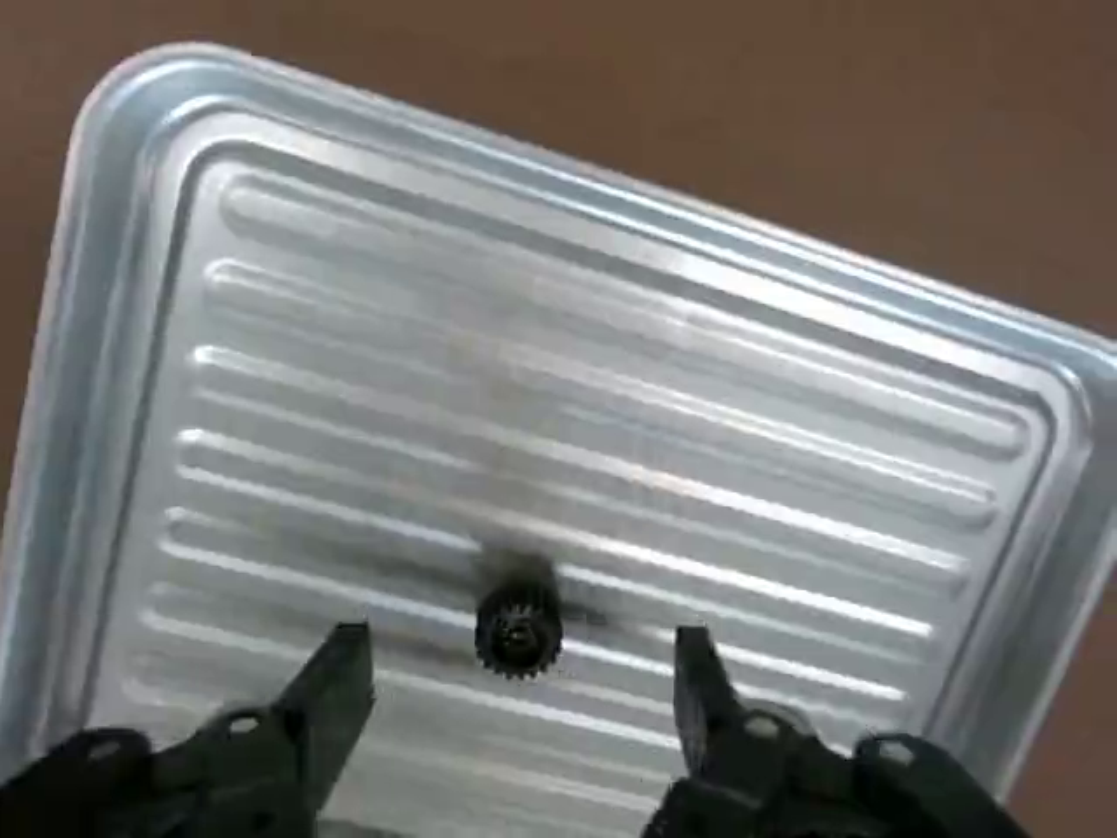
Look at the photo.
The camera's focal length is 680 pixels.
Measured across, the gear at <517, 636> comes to 2.0 centimetres.
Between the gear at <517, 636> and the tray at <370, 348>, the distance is 7.6 centimetres.
